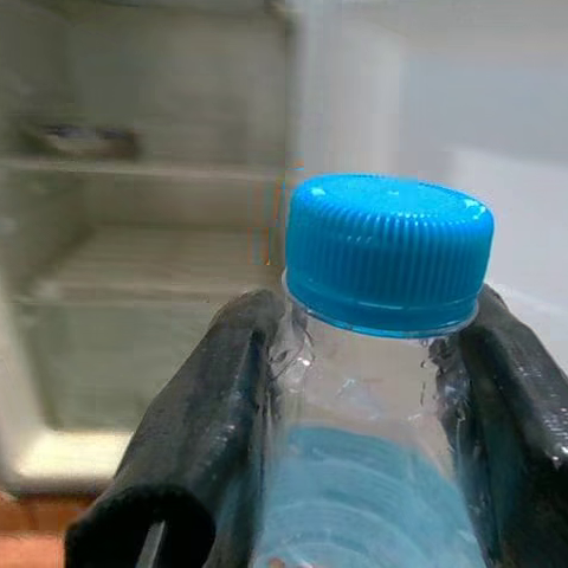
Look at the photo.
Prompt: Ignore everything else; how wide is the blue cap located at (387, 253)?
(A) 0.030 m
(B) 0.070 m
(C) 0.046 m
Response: (A) 0.030 m

